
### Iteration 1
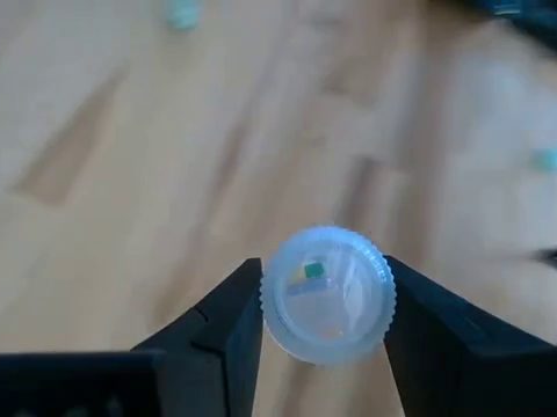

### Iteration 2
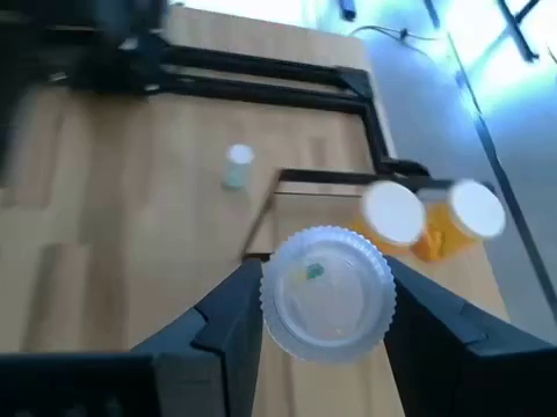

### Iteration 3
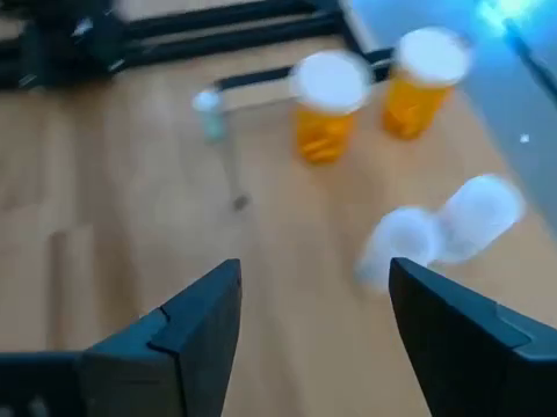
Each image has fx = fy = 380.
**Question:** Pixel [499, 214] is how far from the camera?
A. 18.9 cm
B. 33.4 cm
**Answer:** A

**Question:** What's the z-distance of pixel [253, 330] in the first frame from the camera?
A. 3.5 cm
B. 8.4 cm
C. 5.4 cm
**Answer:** B

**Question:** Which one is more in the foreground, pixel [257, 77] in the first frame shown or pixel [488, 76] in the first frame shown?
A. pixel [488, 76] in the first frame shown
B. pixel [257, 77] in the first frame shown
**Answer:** B

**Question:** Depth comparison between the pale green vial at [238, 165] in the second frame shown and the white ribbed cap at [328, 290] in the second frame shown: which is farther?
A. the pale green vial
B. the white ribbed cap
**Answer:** A

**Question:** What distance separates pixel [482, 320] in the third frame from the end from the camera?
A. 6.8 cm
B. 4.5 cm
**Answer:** A

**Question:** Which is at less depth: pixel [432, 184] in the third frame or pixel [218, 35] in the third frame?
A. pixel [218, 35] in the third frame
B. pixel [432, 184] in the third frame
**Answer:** B

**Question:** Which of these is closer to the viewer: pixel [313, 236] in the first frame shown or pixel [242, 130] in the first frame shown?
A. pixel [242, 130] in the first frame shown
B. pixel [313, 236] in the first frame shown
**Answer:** B

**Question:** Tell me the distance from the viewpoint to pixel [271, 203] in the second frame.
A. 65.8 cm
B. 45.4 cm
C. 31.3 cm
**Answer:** C

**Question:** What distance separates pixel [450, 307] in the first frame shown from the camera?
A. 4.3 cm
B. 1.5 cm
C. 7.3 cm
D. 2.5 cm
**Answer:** C

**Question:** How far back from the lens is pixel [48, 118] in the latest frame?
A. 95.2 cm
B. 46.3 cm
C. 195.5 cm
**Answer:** B

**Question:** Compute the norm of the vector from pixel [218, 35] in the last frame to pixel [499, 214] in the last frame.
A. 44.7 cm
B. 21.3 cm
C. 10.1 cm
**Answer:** A

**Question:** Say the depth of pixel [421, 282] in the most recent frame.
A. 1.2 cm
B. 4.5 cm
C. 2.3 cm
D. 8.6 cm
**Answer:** D

